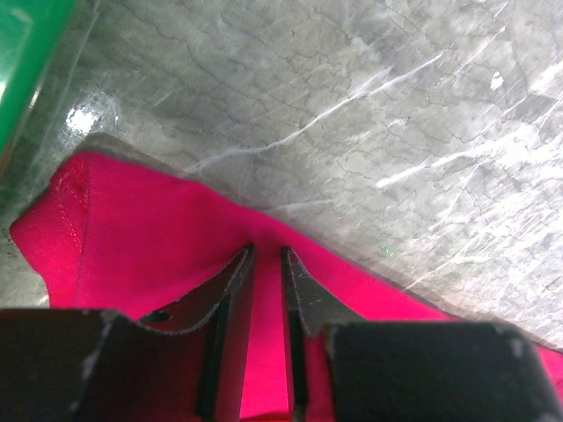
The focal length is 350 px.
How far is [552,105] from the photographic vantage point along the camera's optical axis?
0.164m

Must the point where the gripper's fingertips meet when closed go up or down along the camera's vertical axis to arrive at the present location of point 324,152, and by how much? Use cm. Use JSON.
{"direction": "up", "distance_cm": 4.2}

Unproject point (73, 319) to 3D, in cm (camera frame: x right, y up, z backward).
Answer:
(-2.0, -1.0, -3.3)

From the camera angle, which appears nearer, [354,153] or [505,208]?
[354,153]

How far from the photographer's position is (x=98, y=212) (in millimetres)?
121

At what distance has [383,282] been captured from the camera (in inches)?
7.52

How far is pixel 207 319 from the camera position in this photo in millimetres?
72

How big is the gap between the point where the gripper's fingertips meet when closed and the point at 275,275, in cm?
1.9

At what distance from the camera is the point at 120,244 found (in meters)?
0.130

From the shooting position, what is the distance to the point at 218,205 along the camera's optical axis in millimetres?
135

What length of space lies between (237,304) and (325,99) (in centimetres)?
8.1

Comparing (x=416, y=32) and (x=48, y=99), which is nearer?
(x=48, y=99)

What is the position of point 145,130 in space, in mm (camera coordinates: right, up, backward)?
(-45, 28, -115)

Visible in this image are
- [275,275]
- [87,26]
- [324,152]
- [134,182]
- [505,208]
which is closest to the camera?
[87,26]

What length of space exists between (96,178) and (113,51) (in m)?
0.040

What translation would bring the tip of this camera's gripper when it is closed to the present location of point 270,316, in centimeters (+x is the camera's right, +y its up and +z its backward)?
(0.1, -3.6, -2.9)

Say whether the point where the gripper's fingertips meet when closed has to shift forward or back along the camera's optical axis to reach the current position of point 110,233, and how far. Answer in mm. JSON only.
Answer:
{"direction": "back", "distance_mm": 23}

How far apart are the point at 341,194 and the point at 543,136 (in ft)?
0.367

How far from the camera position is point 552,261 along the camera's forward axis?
0.777ft

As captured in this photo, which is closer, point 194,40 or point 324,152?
point 194,40

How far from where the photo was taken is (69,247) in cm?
12.4

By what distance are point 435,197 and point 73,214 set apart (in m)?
0.159

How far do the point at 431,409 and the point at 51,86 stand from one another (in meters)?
0.121

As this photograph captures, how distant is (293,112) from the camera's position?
12.7 cm

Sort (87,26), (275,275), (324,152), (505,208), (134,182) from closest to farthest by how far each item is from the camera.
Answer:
(87,26)
(134,182)
(324,152)
(275,275)
(505,208)

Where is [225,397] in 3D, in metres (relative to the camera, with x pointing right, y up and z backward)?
(-0.013, -0.043, -0.079)

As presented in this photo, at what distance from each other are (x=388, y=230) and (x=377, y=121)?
5.9cm
